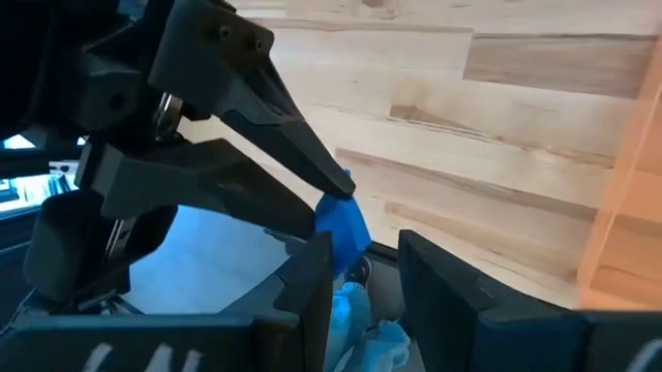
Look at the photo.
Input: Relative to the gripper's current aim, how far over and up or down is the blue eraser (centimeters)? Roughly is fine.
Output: Approximately 1 cm left and 1 cm up.
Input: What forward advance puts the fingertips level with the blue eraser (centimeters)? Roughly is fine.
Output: 1 cm forward.
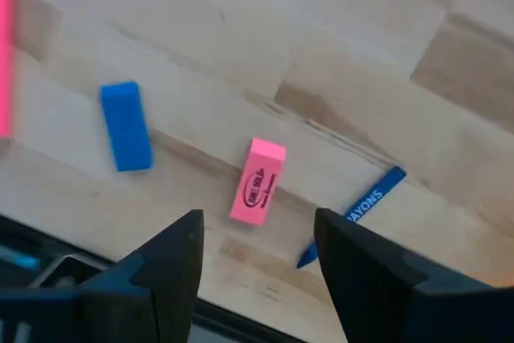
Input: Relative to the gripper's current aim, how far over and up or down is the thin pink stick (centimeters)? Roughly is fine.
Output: Approximately 14 cm left and 6 cm up.
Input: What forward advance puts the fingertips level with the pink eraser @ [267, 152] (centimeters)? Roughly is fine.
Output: 8 cm forward.
